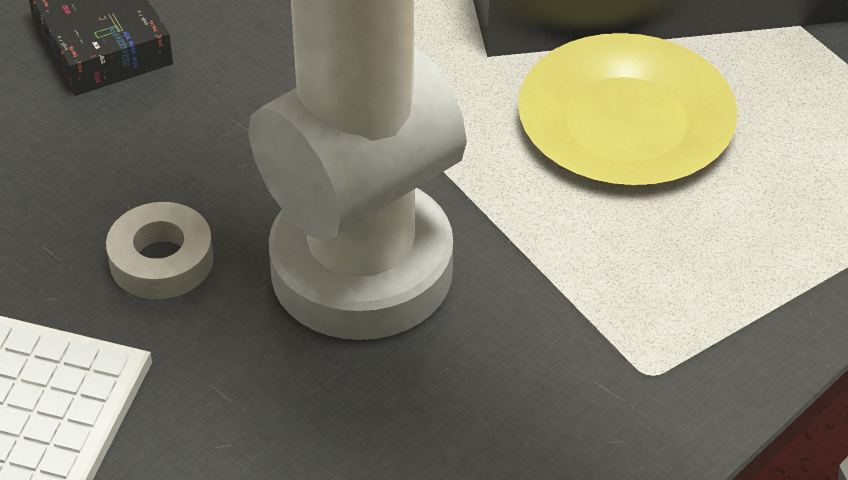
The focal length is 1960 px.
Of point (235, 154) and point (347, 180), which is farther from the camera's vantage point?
point (235, 154)

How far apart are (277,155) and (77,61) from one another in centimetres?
25.5

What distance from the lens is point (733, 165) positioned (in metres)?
1.29

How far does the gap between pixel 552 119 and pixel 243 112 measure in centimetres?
21.0

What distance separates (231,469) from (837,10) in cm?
55.8

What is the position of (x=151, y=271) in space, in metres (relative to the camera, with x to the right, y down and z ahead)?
(-0.168, 0.019, 1.207)

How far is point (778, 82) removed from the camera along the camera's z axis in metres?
1.35

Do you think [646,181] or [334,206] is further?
[646,181]

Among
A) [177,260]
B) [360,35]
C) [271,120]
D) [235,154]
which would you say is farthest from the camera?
[235,154]

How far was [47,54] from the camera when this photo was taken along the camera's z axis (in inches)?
53.91

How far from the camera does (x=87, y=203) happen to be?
127.2cm

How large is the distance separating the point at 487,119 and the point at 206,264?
0.23 m

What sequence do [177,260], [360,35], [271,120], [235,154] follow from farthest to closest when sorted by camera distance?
[235,154], [177,260], [271,120], [360,35]

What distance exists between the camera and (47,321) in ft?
3.95

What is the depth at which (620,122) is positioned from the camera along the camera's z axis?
131.4 cm

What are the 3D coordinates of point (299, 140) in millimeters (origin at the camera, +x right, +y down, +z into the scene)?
(-70, -56, 1093)

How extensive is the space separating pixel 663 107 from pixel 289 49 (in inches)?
10.42

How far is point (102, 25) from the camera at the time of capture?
1346 millimetres

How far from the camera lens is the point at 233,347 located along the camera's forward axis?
46.88 inches

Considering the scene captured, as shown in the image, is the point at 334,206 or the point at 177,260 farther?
the point at 177,260

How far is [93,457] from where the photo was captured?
111.9 centimetres

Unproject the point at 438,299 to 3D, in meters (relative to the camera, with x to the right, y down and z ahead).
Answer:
(0.009, 0.037, 1.202)

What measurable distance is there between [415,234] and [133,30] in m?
0.28
